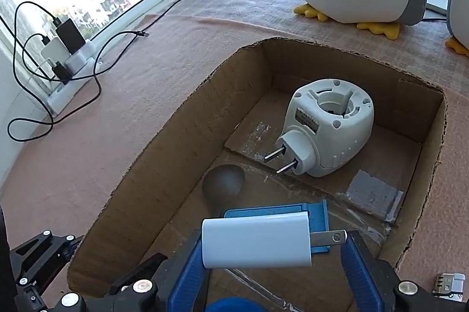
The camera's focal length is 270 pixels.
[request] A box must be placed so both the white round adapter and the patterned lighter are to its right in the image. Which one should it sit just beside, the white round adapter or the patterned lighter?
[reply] the white round adapter
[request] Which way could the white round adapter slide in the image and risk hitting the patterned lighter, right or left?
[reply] right
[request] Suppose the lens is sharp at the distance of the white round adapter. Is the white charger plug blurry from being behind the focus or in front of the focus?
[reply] in front of the focus
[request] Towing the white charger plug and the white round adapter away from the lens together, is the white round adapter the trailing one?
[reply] no
